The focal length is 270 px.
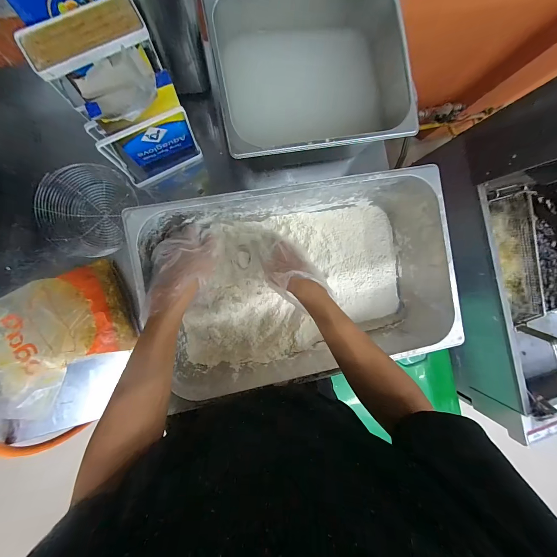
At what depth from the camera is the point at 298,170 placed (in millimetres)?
615

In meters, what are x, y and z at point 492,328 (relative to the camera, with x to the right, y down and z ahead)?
(0.524, 0.122, 0.650)

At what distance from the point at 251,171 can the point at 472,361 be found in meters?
0.786

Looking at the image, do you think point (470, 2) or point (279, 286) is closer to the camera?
point (279, 286)

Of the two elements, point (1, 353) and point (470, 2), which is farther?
point (470, 2)

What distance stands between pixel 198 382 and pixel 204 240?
0.814 ft

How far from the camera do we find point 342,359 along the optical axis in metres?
0.401

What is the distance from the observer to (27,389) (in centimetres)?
54.9

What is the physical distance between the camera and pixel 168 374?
357 mm

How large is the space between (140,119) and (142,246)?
19.1 cm

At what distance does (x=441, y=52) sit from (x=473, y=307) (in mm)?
1117

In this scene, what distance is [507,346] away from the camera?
2.026 feet

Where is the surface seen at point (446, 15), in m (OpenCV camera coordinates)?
(0.651, -1.021, 1.031)

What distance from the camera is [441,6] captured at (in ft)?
3.342

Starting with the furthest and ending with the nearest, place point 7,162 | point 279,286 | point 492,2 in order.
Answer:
point 492,2, point 7,162, point 279,286

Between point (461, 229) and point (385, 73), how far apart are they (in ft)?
1.384

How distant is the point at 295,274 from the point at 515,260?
2.131 ft

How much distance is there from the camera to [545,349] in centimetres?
69.9

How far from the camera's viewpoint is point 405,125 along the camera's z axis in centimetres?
44.5

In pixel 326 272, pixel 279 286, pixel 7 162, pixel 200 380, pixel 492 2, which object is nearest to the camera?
pixel 279 286

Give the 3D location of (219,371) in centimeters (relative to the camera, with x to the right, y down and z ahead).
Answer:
(-11.2, 17.7, 50.2)

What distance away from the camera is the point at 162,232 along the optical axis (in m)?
0.466

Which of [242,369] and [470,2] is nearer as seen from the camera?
[242,369]
